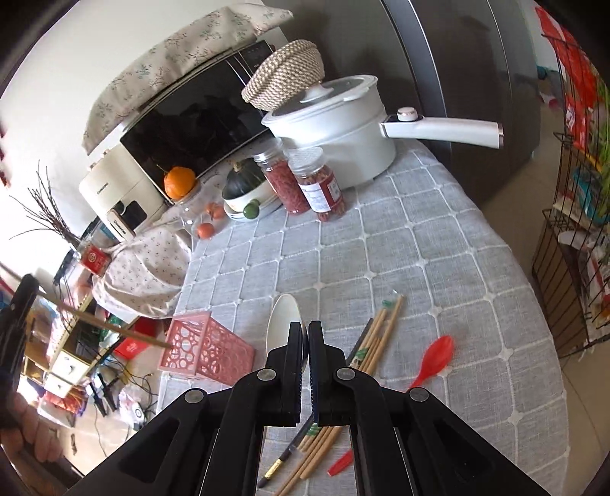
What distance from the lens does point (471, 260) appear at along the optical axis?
0.244 meters

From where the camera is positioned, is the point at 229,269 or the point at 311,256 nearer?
the point at 311,256

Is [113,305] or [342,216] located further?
[113,305]

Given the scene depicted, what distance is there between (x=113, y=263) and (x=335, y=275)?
0.763 m

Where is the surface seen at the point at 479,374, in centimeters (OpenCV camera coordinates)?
(17.3, 10.5, 17.0)

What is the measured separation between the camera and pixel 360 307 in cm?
28.4

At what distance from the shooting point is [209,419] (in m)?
0.062

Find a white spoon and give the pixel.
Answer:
[283,321]

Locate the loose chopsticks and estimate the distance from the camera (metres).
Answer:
[376, 340], 0.245 metres

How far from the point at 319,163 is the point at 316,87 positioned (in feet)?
0.577

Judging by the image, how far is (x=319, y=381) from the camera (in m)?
0.077

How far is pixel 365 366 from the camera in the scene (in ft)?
0.761

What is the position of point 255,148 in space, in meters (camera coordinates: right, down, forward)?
(-0.144, -0.334, 0.582)

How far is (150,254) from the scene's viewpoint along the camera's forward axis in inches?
23.80

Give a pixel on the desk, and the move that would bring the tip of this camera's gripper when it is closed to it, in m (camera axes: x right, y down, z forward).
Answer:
[419, 259], offset (0.146, -0.048, 0.153)

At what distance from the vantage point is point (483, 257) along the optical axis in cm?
23.7

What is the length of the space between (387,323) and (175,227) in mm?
614

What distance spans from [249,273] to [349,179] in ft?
0.803

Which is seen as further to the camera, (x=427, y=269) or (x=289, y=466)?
(x=427, y=269)

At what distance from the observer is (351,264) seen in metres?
0.328
